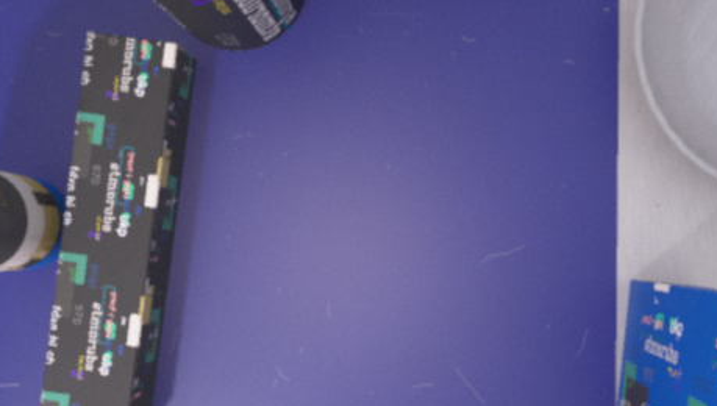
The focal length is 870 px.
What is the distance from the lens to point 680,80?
450mm

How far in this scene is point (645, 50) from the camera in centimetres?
42.9

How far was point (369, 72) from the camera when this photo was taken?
47.1 centimetres

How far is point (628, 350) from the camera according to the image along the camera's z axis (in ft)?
1.441

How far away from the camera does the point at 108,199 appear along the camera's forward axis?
439 mm
